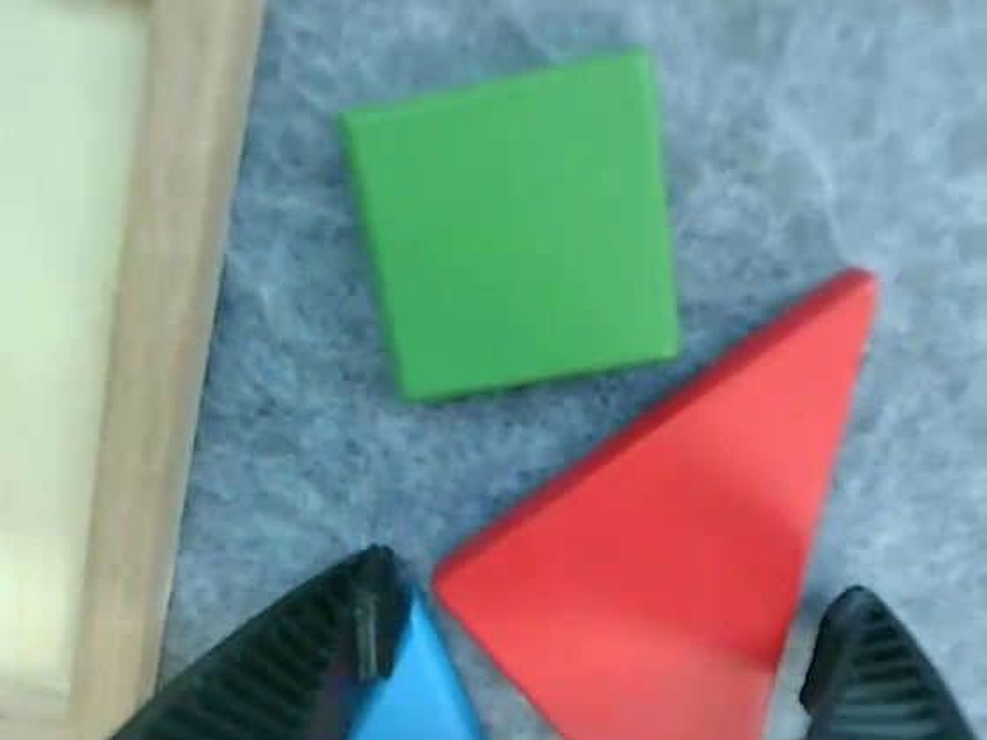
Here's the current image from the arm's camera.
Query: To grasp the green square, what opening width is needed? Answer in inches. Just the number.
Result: 1.3
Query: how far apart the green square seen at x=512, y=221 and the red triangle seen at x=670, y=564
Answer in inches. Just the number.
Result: 1.9
